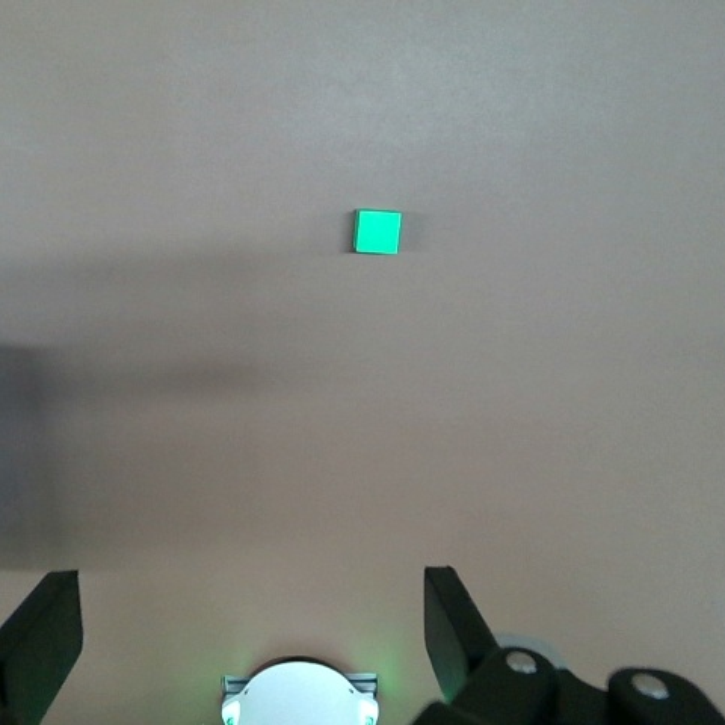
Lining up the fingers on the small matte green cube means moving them 0.086 m to the right and 0.137 m up.
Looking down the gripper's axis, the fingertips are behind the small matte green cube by 0.354 m.
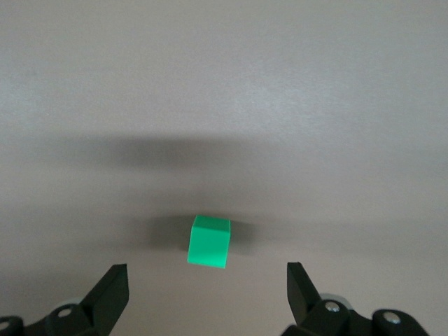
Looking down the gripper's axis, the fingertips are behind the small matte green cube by 0.083 m.
